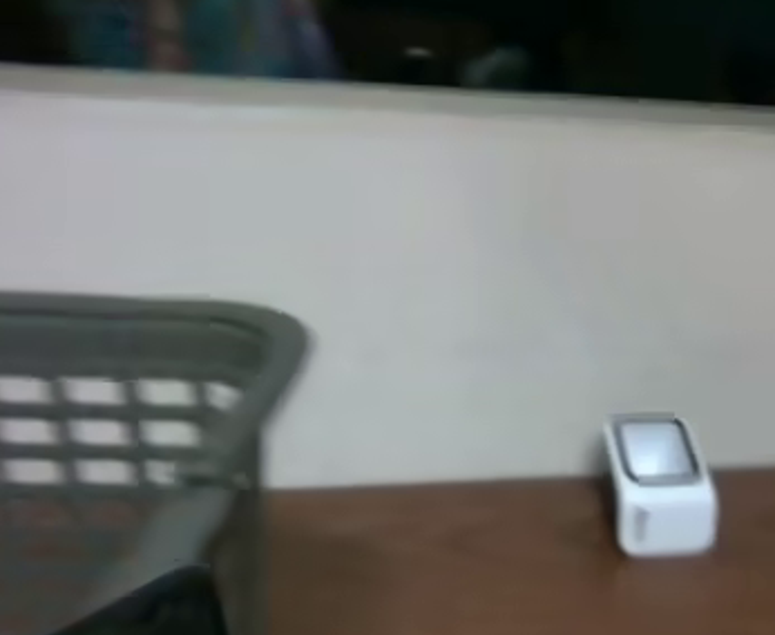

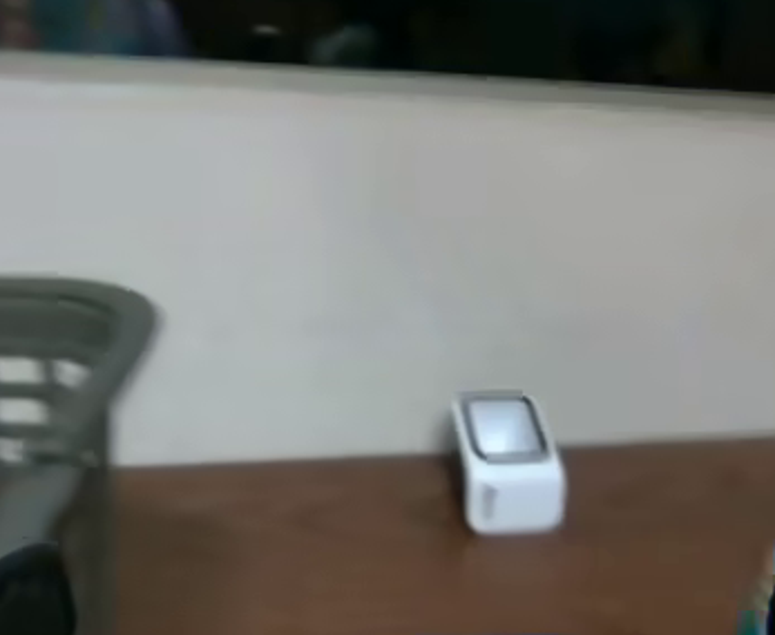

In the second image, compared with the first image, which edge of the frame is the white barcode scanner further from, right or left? right
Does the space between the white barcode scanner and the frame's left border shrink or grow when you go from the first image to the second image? shrink
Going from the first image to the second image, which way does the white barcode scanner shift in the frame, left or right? left
